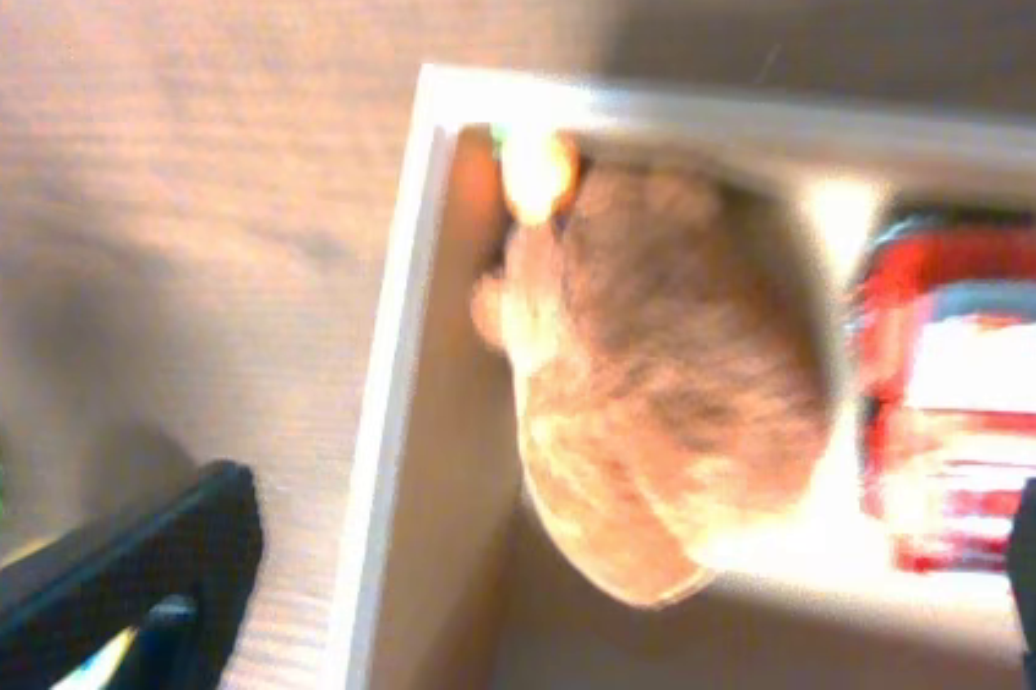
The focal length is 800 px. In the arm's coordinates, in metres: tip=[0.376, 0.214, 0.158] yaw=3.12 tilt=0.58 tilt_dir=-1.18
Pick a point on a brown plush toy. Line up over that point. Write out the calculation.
Brown plush toy: at (669, 392)
Going straight down, the gripper lands at: (719, 438)
Error right in the image ≈ -0.010 m
Error up in the image ≈ 0.010 m
Image right, in the arm's axes = (cos(yaw), sin(yaw)) = (cos(3.12), sin(3.12)) = (-1.000, 0.022)
Image up, in the arm's axes = (-sin(yaw), cos(yaw)) = (-0.022, -1.000)
Move = error right · image right + error up · image up = -0.010 · (-1.000, 0.022) + 0.010 · (-0.022, -1.000) = (0.010, -0.010) m
Target = tip + move = (0.376, 0.214) + (0.010, -0.010) = (0.386, 0.204) m
Length of the move = √(0.010² + (-0.010)²) = 0.014 m
Lined up before the move (within 0.02 m)? 0.014 < 0.02, so yes
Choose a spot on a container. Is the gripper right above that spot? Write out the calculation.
Container: at (469, 612)
Going straight down, the gripper lands at: (719, 438)
Error right in the image ≈ -0.083 m
Error up in the image ≈ -0.063 m
Image right, in the arm's axes = (cos(yaw), sin(yaw)) = (cos(3.12), sin(3.12)) = (-1.000, 0.022)
Image up, in the arm's axes = (-sin(yaw), cos(yaw)) = (-0.022, -1.000)
Move = error right · image right + error up · image up = -0.083 · (-1.000, 0.022) + (-0.063) · (-0.022, -1.000) = (0.084, 0.061) m
Target = tip + move = (0.376, 0.214) + (0.084, 0.061) = (0.460, 0.275) m
Length of the move = √(0.084² + 0.061²) = 0.104 m
Lined up (within 0.02 m)? 0.104 ≥ 0.02, so no
